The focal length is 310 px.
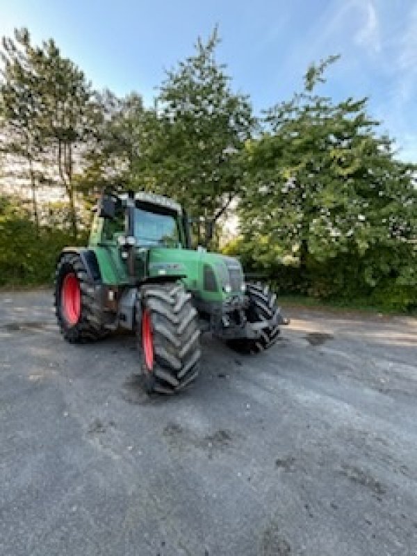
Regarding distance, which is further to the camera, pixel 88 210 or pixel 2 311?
pixel 88 210

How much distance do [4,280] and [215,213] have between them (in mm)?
7713

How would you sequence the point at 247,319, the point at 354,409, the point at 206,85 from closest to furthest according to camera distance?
the point at 354,409, the point at 247,319, the point at 206,85

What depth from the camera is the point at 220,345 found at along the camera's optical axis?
14.6ft

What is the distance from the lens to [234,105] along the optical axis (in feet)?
34.9

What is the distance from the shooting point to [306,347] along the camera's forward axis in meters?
4.68

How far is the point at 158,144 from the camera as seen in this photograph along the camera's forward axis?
10.3 meters

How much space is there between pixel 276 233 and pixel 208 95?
5856mm

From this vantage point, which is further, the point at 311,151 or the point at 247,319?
the point at 311,151

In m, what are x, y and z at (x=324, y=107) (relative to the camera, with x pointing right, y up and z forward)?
(3.12, 4.60, 8.45)

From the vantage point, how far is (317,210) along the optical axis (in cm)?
770

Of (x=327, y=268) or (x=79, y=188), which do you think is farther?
(x=79, y=188)

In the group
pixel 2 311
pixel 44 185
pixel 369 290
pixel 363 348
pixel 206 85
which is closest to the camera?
pixel 363 348

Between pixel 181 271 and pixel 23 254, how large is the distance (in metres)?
9.78

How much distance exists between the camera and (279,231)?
26.2 ft

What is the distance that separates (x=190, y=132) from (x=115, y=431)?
33.0 ft

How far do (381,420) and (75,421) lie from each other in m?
2.50

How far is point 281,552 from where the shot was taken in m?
1.40

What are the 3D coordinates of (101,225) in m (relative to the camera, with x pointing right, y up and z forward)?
(-1.53, 0.75, 4.47)

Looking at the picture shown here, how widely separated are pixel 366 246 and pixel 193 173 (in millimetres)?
5627

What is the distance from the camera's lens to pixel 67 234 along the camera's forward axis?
12.6m

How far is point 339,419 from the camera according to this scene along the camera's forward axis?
2615mm

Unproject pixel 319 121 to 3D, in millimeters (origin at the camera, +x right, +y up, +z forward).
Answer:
(2923, 4114, 8266)
